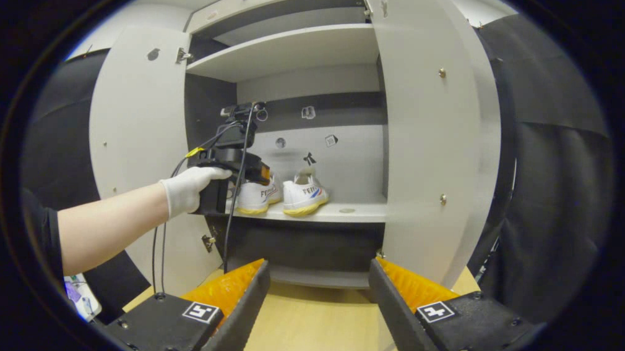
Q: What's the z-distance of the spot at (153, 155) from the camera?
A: Approximately 32.3cm.
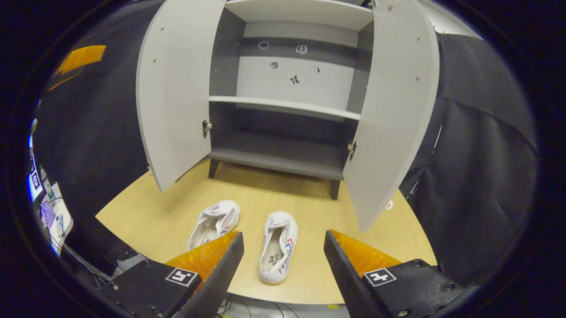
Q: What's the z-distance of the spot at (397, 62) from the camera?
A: Approximately 22.7cm.
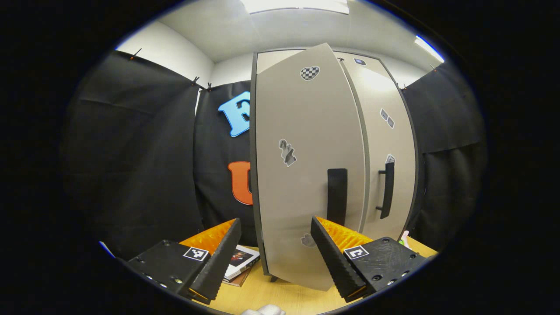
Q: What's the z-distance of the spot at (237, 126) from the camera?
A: Approximately 80.6cm.
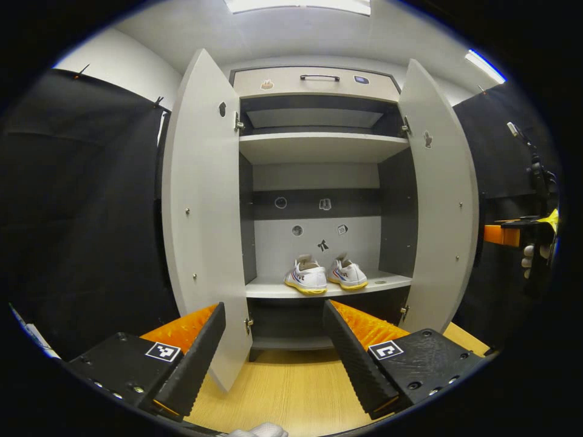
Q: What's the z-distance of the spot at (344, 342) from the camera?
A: Approximately 9.2cm.
